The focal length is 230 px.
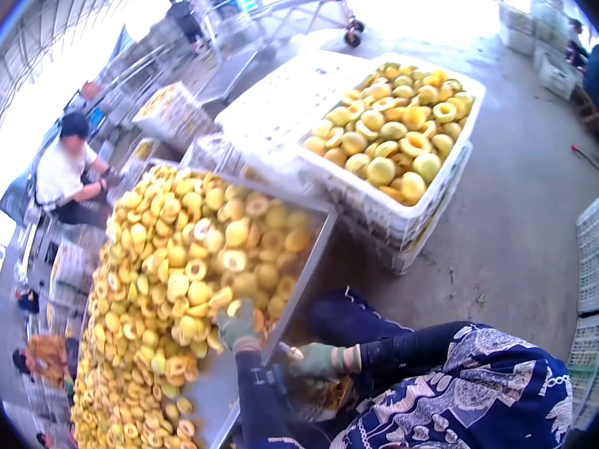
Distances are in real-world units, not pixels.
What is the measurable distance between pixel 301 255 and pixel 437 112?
1.650ft

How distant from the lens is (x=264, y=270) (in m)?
0.538

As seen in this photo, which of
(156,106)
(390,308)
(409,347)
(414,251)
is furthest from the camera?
(156,106)

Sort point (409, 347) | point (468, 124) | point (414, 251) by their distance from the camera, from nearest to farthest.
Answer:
1. point (409, 347)
2. point (468, 124)
3. point (414, 251)

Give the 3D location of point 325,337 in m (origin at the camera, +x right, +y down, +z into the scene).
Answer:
(0.055, 0.245, 0.452)

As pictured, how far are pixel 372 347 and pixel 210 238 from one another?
47.1 cm

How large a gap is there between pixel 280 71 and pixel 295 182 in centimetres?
45.1

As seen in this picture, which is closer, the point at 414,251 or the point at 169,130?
the point at 414,251

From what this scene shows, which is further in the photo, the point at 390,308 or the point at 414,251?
the point at 390,308

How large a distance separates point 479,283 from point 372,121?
76.0cm

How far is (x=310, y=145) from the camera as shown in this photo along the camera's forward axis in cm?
51.7

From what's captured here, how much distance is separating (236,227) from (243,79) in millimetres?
1835

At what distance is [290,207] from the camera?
619 mm

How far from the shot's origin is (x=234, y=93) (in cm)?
177.2

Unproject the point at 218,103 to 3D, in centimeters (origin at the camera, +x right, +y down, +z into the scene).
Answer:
(-67.6, -101.6, 164.7)

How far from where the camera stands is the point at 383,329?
0.429 m

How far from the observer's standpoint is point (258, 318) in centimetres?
50.2

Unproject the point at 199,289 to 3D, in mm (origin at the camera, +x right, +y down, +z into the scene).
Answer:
(-267, 173, 554)

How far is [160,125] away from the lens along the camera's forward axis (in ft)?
4.233

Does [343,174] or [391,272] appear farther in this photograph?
[391,272]

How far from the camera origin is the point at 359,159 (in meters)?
0.450

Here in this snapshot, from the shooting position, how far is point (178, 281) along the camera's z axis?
53.2 centimetres

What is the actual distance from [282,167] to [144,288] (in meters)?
0.577
